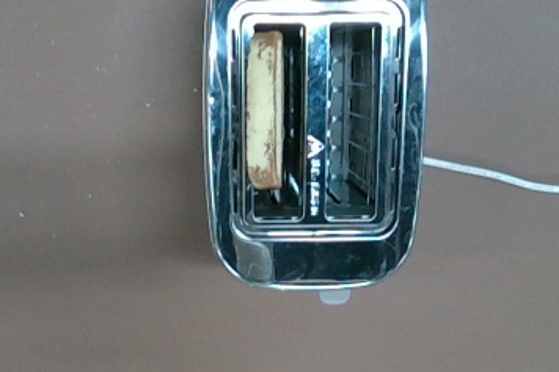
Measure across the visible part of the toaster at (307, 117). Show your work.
True span ≈ 15.3 cm
Edges: (204, 117), (424, 117)
Span in the image = 424 - 204 = 220 px
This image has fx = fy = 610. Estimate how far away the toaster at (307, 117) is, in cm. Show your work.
Distance = focal length · true span / span in the image = 610 · 15.3 / 220 = 42.4 cm
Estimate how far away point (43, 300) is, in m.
0.64
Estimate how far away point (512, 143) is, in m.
0.60
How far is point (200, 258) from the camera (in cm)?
62.9
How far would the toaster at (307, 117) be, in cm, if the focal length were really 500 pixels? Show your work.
Distance = focal length · true span / span in the image = 500 · 15.3 / 220 = 34.8 cm
